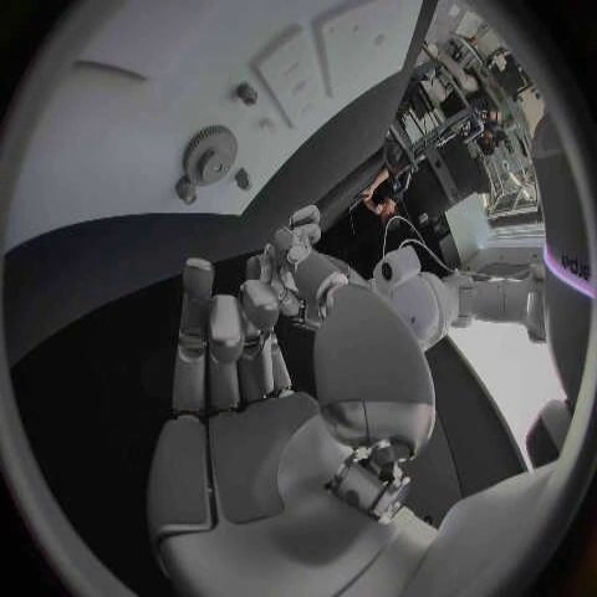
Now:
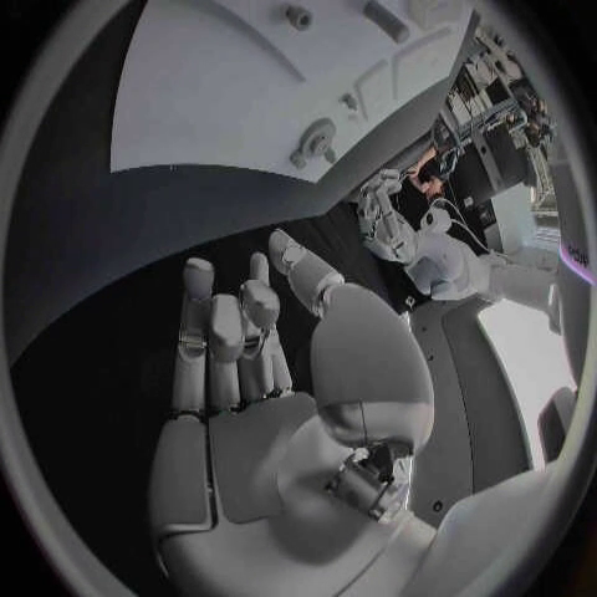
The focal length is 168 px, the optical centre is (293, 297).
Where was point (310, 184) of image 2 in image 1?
[232, 218]
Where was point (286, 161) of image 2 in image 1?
[171, 193]
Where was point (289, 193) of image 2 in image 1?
[205, 231]
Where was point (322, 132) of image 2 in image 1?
[211, 145]
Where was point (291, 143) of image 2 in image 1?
[170, 169]
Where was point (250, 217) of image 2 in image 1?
[159, 265]
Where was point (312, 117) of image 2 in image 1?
[190, 126]
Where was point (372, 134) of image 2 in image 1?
[307, 149]
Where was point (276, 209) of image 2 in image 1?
[195, 251]
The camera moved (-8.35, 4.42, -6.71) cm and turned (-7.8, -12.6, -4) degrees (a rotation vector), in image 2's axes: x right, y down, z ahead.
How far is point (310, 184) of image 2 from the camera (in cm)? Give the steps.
In image 1: (232, 218)
Lens distortion: too large to triangulate
Estimated depth ≈ 39.0 cm
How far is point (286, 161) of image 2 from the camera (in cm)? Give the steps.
In image 1: (171, 193)
Lens distortion: too large to triangulate
Estimated depth ≈ 22.9 cm
